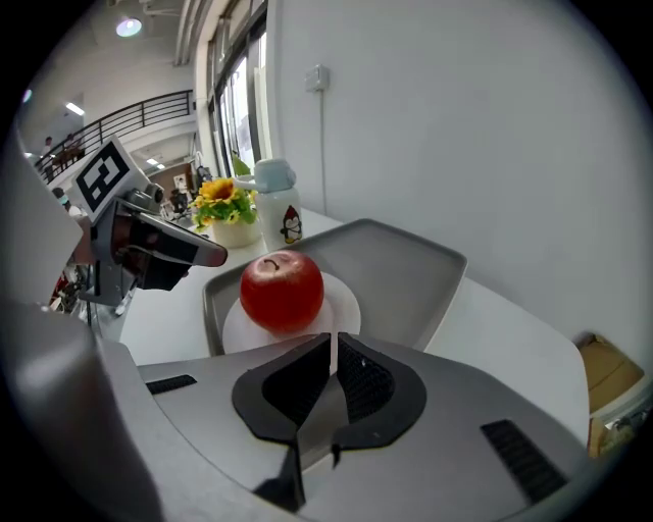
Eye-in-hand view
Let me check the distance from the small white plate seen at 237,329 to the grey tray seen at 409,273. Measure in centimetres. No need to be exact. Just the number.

25

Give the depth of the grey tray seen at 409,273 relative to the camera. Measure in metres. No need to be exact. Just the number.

0.23

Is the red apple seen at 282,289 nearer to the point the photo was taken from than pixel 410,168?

Yes

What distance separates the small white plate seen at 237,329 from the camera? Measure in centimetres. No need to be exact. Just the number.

14

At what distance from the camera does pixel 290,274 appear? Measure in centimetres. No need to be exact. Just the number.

12

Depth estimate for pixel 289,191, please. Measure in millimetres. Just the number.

247

